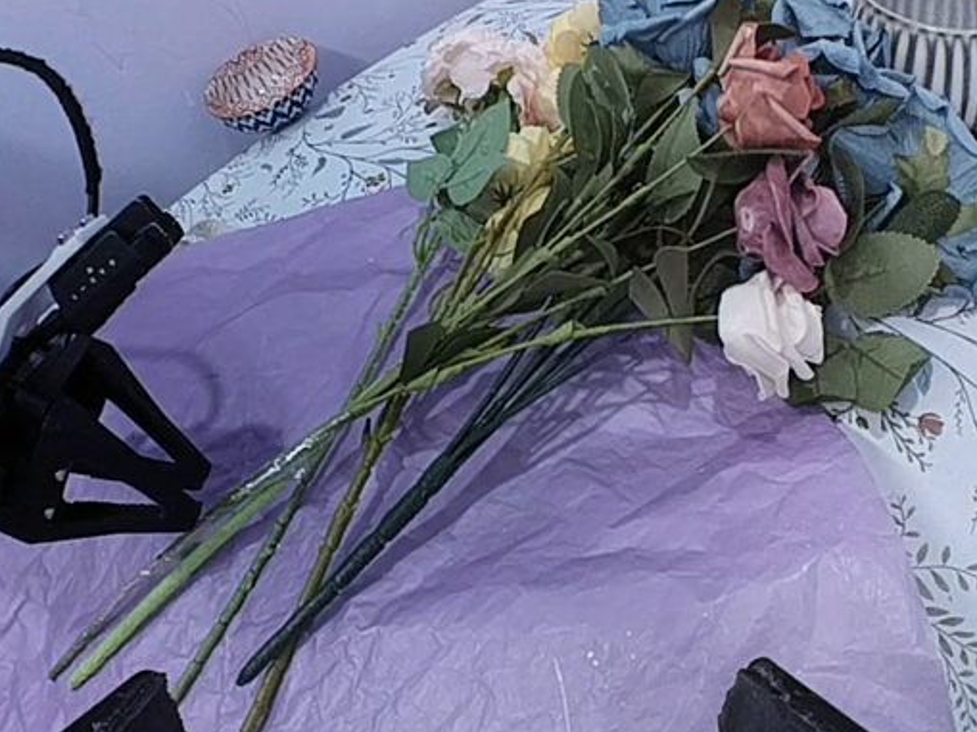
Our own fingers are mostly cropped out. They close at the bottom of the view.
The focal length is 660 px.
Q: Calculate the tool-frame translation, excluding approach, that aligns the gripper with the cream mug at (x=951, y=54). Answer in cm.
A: 25.2cm right / 13.4cm up
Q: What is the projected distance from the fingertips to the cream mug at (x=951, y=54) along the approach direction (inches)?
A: approximately 8.4in
